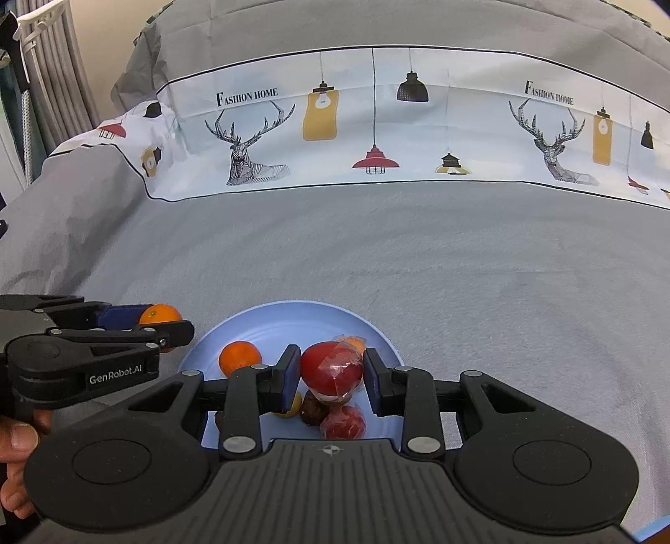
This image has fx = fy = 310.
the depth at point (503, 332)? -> Around 27 cm.
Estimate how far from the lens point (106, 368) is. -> Around 11 cm.
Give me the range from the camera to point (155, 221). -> Around 48 cm.
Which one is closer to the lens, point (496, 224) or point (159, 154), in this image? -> Point (496, 224).
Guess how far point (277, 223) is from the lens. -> Around 43 cm.
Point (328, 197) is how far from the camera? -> Around 46 cm.
